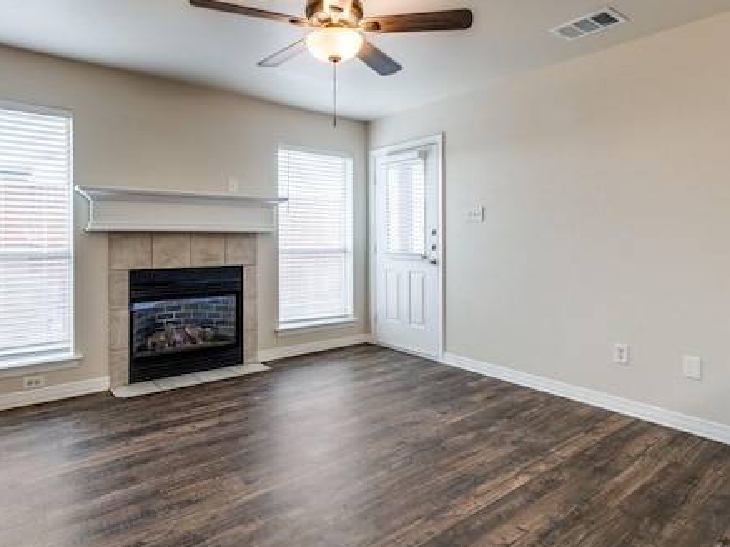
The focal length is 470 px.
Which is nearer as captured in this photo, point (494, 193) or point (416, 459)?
point (416, 459)

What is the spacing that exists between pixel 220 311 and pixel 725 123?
402 cm

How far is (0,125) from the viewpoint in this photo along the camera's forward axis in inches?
128

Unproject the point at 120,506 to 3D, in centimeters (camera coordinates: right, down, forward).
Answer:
(-108, 103, 217)

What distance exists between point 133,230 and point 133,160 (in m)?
0.58

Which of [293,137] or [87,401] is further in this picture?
[293,137]

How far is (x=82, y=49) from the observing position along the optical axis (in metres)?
3.23

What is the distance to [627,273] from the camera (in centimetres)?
323

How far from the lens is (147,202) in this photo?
3.73 m

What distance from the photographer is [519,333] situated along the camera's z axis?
391 cm

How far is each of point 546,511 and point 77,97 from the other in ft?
13.1

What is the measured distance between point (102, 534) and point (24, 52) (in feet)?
10.5

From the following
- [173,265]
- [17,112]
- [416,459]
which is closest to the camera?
[416,459]

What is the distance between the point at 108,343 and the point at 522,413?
3141mm

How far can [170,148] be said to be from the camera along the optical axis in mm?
3954

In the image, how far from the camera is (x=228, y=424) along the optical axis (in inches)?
121

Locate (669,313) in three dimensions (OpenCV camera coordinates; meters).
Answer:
(1.95, 0.25, 3.04)

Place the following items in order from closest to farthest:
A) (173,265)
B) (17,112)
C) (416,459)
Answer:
1. (416,459)
2. (17,112)
3. (173,265)

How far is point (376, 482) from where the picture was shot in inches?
93.0

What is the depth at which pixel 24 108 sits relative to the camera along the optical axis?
130 inches

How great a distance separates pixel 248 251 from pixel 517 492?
3.08 m

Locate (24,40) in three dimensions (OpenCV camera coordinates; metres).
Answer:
(-2.28, -1.56, 3.09)

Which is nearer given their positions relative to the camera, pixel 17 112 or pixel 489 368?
pixel 17 112
